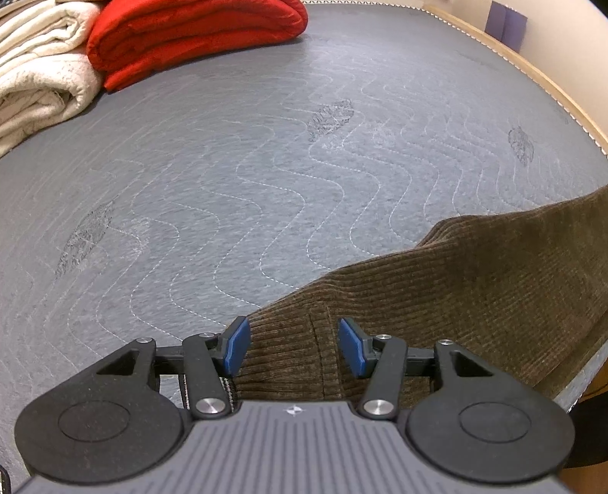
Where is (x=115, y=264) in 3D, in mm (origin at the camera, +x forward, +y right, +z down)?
(321, -249, 21)

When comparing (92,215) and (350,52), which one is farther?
(350,52)

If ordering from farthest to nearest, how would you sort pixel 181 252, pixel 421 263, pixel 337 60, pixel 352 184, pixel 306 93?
pixel 337 60, pixel 306 93, pixel 352 184, pixel 181 252, pixel 421 263

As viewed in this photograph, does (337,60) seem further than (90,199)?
Yes

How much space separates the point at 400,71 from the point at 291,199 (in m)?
0.508

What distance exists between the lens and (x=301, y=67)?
0.580m

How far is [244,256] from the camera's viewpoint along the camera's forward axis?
0.328 m

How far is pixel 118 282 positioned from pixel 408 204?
39.5 centimetres

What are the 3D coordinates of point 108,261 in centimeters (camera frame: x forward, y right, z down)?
(32.2, -26.3, 1.7)

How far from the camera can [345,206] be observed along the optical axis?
14.44 inches

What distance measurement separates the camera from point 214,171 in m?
0.399

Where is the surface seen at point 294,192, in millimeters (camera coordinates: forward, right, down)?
(379, -12, -73)

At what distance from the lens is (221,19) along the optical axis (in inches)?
21.05

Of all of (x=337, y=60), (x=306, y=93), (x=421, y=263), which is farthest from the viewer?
(x=337, y=60)

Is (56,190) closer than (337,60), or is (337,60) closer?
(56,190)

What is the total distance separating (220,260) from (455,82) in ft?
2.368

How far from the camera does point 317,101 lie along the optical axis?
498 mm

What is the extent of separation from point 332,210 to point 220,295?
0.568ft

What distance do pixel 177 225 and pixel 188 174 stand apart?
9.5cm

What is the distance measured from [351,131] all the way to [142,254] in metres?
0.370

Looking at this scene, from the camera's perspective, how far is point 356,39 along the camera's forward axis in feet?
2.305

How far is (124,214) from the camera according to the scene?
0.362m

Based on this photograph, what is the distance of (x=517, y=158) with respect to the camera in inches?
17.46
